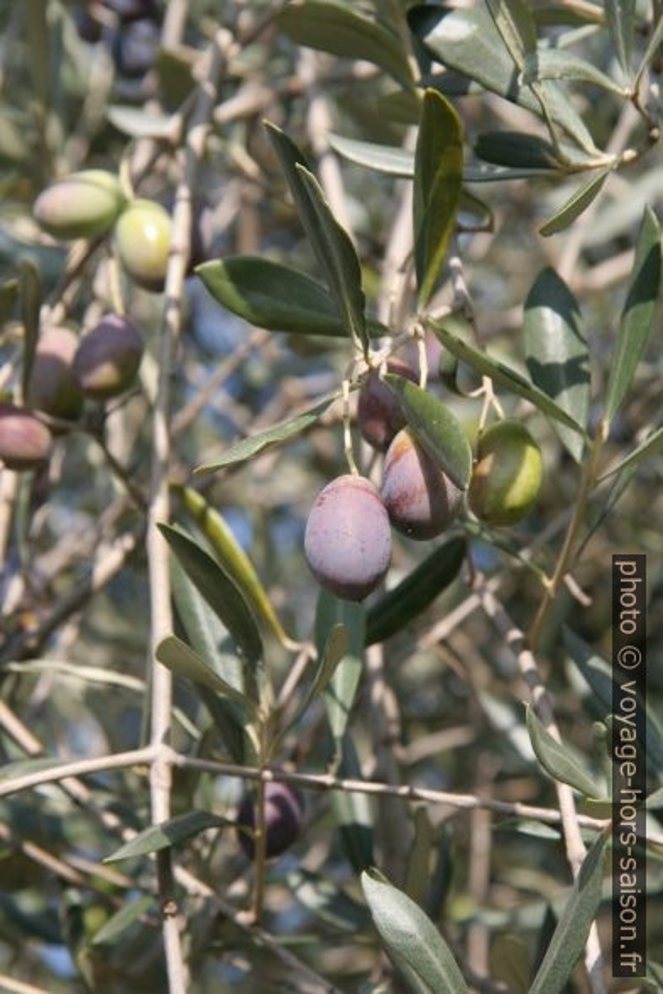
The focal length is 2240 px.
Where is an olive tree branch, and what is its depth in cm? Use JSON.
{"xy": [161, 482], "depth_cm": 44.1}
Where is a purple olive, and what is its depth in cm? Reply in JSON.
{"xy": [349, 538], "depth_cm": 37.4}
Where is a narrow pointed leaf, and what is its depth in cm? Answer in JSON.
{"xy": [325, 237], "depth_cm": 39.0}
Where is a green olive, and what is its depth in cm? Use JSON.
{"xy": [506, 474], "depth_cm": 40.9}
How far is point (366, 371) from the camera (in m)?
0.394
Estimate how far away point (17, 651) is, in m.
0.532
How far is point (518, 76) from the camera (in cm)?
42.4
